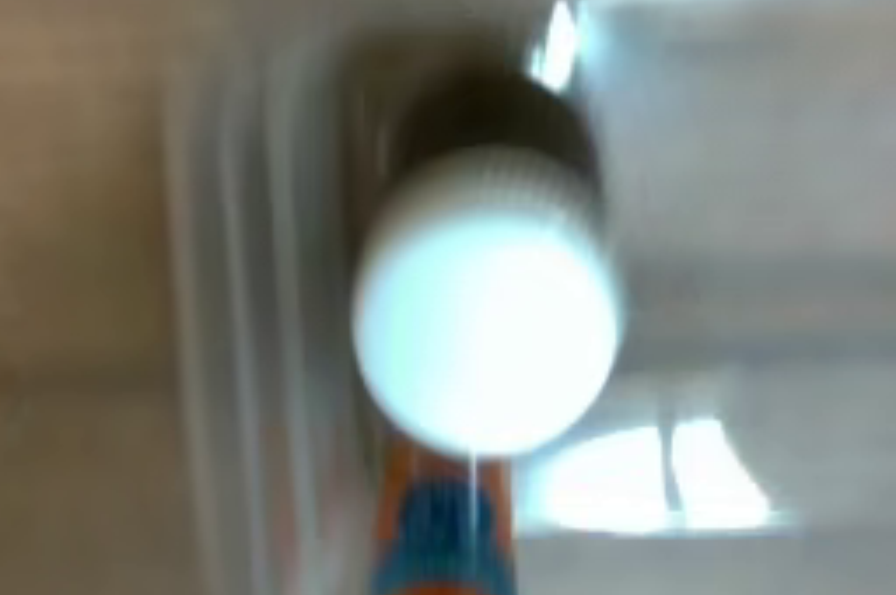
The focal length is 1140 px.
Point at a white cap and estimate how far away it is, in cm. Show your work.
Pixel: (488, 299)
Edge pixels: (488, 148), (488, 456)
Apparent size = 456 - 148 = 308 px
True size ~ 3.3 cm
Distance from the camera = focal length * true size / apparent size = 1140 * 3.3 / 308 = 12.2 cm
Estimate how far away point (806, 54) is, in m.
0.223
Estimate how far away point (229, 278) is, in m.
0.236
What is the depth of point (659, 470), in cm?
25.3
